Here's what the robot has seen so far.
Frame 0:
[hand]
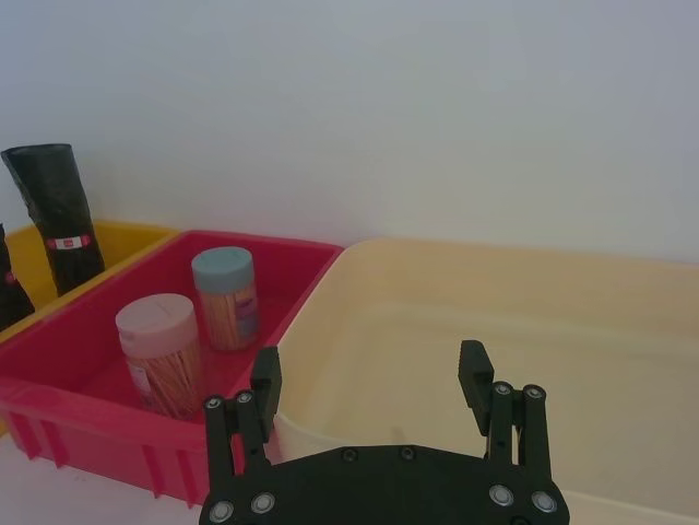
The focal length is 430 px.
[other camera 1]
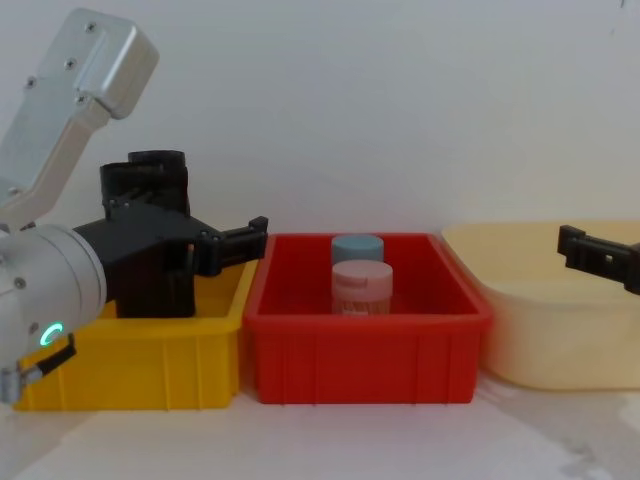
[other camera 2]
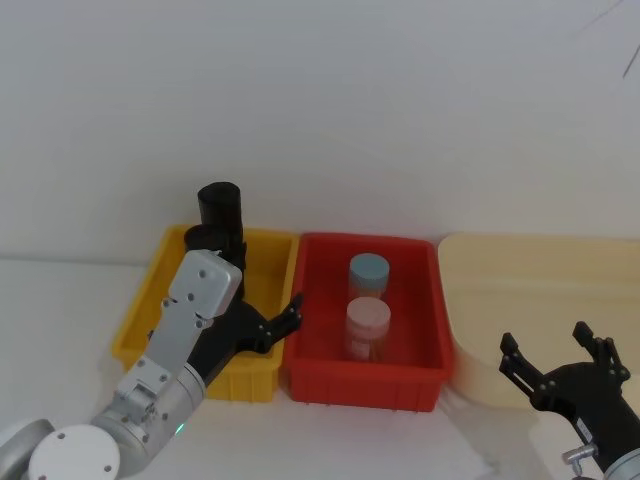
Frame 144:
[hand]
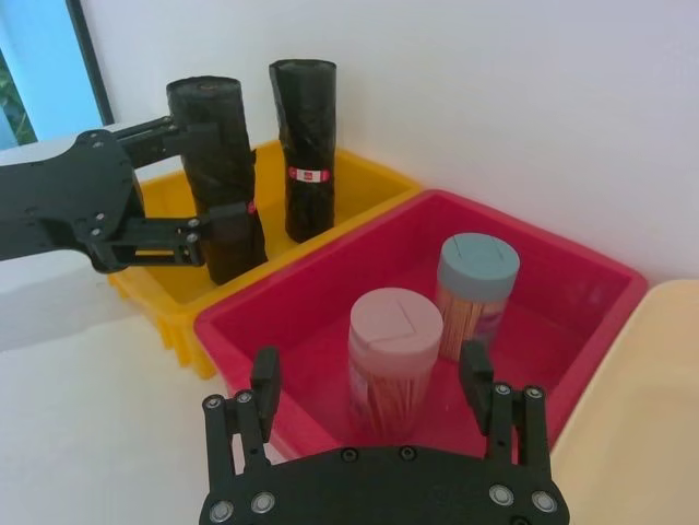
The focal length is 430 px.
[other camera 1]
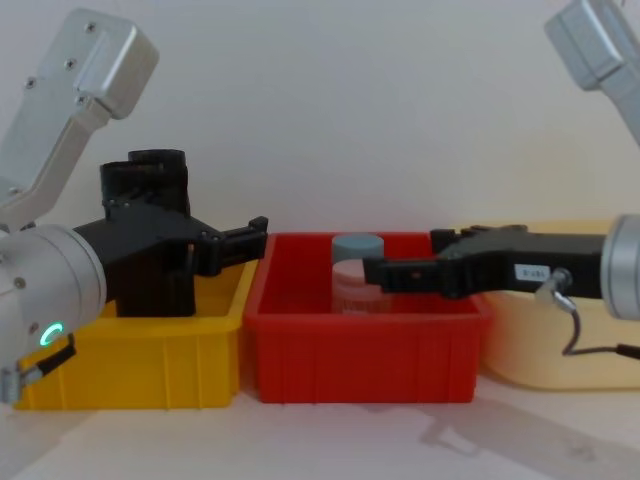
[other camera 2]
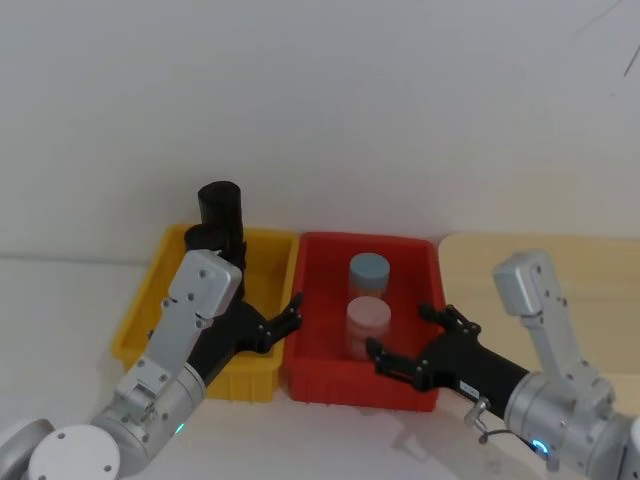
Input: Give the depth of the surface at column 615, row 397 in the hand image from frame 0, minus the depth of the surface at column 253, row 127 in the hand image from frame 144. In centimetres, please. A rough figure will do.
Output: -19 cm
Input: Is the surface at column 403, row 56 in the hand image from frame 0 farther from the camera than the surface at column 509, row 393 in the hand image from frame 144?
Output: yep
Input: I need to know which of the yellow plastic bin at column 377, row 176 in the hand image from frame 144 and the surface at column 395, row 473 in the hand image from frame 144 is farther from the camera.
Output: the yellow plastic bin at column 377, row 176 in the hand image from frame 144
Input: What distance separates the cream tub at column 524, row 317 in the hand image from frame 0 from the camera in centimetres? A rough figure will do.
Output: 39 cm
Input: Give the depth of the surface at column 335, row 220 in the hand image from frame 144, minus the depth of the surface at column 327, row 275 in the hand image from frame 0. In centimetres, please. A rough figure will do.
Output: 10 cm
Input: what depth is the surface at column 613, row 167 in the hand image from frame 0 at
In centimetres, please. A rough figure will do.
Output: 34 cm
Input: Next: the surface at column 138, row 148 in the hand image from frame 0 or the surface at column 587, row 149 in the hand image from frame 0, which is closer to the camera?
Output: the surface at column 587, row 149 in the hand image from frame 0
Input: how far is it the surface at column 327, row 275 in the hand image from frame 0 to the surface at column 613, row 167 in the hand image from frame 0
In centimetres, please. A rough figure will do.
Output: 24 cm
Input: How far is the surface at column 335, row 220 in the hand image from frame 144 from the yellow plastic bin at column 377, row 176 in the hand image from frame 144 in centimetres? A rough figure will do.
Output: 7 cm
